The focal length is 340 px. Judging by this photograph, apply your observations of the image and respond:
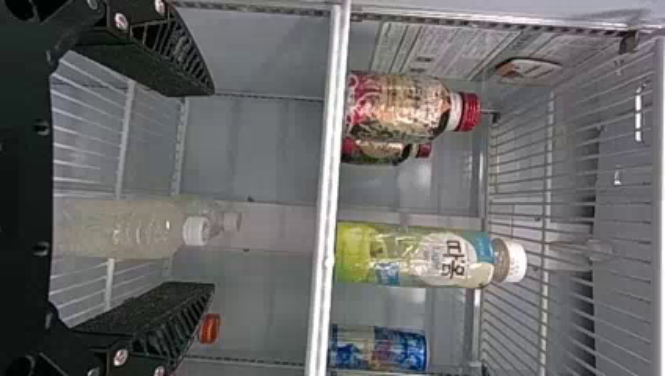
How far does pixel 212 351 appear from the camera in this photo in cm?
62.1

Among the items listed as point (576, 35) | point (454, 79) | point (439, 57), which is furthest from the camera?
point (454, 79)

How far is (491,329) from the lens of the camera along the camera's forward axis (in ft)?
2.083

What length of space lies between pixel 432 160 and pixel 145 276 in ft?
1.762

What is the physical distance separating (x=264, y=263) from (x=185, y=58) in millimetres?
525

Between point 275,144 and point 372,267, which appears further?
point 275,144

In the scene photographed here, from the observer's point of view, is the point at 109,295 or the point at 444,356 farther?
the point at 444,356

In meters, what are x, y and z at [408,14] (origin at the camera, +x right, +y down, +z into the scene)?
(0.067, -0.163, 0.321)

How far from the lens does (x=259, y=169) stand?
2.090ft

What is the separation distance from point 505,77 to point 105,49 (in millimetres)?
451

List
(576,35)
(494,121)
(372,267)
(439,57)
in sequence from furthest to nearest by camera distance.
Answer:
(494,121) > (439,57) > (576,35) > (372,267)

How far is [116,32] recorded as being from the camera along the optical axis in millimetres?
107

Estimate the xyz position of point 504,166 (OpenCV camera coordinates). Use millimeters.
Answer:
(284, -34, 580)

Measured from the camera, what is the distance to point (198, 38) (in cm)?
39.7

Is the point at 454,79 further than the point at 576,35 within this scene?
Yes

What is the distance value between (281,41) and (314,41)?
3.9 centimetres

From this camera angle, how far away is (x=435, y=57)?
409 mm

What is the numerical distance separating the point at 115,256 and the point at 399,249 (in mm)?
292

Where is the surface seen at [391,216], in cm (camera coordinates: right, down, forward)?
(9.6, 5.5, 61.5)

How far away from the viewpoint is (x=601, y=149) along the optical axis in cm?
55.3

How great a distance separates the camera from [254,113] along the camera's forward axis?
633 millimetres

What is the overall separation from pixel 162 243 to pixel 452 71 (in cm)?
40.4

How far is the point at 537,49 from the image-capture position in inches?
14.52
